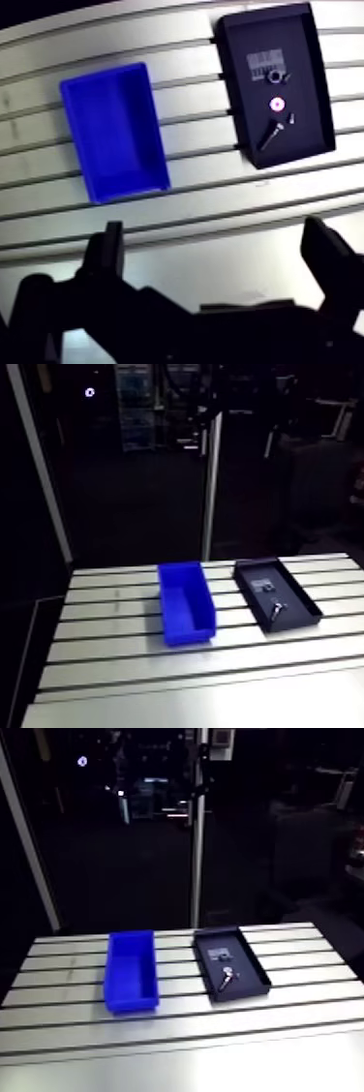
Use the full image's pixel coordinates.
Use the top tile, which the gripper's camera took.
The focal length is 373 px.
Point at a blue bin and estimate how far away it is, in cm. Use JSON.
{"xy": [112, 131], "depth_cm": 49.8}
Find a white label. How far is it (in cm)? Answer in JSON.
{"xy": [262, 62], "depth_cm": 46.3}
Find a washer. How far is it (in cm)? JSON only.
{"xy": [275, 104], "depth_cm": 47.9}
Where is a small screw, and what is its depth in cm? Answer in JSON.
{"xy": [290, 119], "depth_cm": 48.4}
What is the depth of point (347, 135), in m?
0.500
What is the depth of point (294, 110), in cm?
48.4
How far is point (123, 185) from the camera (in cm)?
49.6
